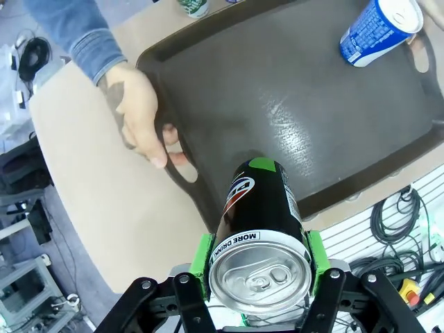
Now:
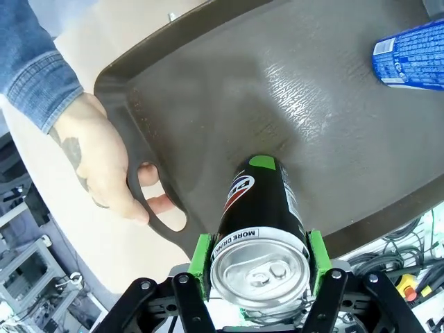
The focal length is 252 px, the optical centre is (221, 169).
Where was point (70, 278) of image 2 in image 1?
[67, 299]
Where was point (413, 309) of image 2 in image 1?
[417, 316]
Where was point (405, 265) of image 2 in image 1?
[405, 269]
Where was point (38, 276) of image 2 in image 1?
[34, 294]
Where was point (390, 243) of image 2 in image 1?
[389, 247]
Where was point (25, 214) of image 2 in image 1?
[26, 231]
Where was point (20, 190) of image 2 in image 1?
[24, 206]
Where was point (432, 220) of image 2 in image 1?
[427, 224]
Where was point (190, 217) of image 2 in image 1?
[201, 174]
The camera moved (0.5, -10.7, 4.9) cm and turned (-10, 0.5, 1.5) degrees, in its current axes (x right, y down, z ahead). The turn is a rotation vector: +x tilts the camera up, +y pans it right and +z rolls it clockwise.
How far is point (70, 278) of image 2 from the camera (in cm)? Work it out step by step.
Same point in image 1: (67, 299)
Lens distortion: too large to triangulate
Estimated depth ~ 180.9 cm
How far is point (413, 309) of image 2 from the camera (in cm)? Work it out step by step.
Same point in image 1: (417, 316)
Lens distortion: too large to triangulate
Estimated depth ~ 62.8 cm
